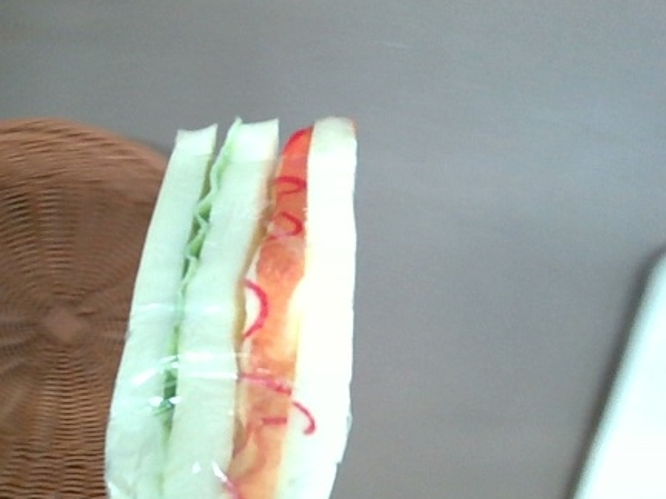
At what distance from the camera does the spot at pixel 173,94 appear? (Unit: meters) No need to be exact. 0.42 meters
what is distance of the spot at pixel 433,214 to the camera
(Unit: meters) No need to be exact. 0.45 meters
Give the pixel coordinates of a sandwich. 241,387
